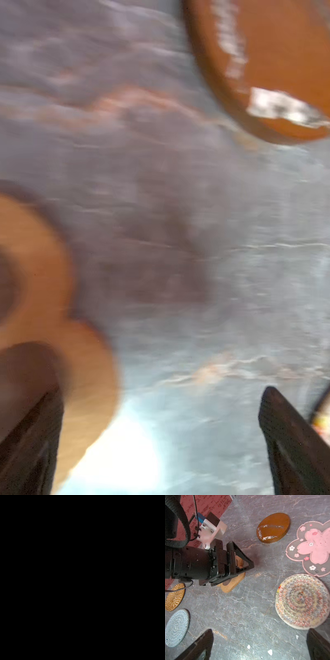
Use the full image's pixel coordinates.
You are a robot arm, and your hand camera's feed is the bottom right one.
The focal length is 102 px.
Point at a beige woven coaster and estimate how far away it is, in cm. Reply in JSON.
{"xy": [302, 601], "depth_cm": 20.3}
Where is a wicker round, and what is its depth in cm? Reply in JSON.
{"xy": [175, 596], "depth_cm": 40.2}
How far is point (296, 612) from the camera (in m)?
0.199
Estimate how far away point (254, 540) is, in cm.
34.9
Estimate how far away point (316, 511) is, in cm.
28.6
